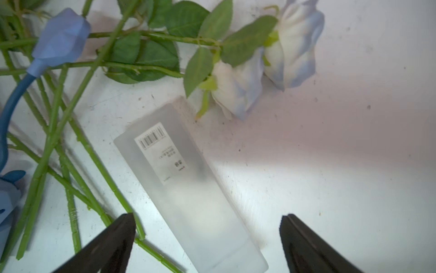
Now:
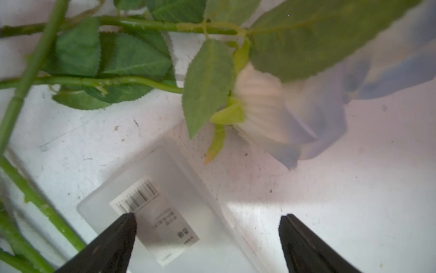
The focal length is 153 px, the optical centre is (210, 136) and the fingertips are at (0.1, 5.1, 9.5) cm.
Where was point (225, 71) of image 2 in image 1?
[208, 63]
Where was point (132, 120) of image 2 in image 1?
[150, 94]
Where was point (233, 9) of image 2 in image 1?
[214, 32]
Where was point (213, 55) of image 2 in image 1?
[202, 55]
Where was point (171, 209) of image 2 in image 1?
[172, 147]
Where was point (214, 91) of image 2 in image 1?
[201, 73]
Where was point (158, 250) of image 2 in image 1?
[161, 173]
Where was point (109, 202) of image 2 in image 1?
[134, 138]
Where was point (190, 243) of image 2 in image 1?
[182, 170]
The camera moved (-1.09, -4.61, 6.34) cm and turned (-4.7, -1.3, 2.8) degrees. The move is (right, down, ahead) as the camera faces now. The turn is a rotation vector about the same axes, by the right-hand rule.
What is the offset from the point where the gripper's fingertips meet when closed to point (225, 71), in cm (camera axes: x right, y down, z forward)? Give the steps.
Same point in image 1: (208, 63)
Lens distortion: small, but non-square pixels can throw off triangulation
Depth ≈ 7.9 cm
Right of the camera ≈ 0.8 cm
Down from the camera ≈ -3.1 cm
From the fingertips = (right, down, depth) - fingertips = (0.8, -3.1, 7.9) - (0.1, 5.1, 9.5) = (0.7, -8.2, -1.6) cm
Between the fingers? no
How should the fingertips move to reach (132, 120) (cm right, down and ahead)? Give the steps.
Same point in image 1: (150, 94)
Lens distortion: small, but non-square pixels can throw off triangulation
Depth ≈ 11.5 cm
Right of the camera = (x - centre x) × depth / focal length = (132 - 210) × 11.5 / 153 = -5.9 cm
Down from the camera = (y - centre y) × depth / focal length = (120 - 136) × 11.5 / 153 = -1.2 cm
From the fingertips = (right, down, depth) - fingertips = (-5.9, -1.2, 11.5) - (0.1, 5.1, 9.5) = (-6.0, -6.3, 2.0) cm
Between the fingers? no
